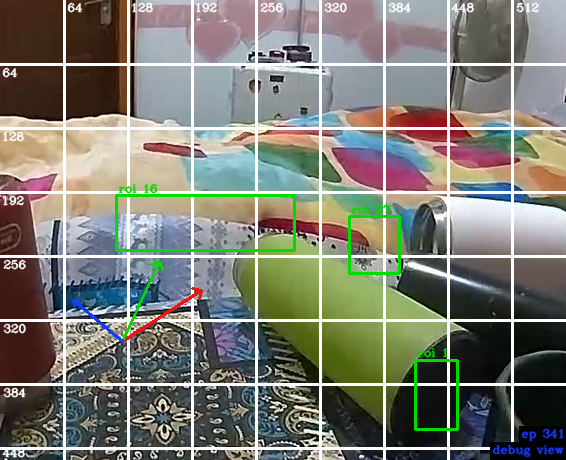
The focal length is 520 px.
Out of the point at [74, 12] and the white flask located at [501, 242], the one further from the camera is the point at [74, 12].
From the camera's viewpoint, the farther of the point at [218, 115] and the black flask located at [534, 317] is the point at [218, 115].
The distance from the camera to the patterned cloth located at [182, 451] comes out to 9.1 inches.
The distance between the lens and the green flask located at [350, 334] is 10.0 inches.
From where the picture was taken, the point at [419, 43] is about 87.4 inches away.
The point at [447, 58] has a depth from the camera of 89.5 inches.
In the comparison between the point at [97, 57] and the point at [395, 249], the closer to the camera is the point at [395, 249].
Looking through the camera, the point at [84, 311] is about 14.2 inches away.
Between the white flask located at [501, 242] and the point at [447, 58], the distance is 85.7 inches.
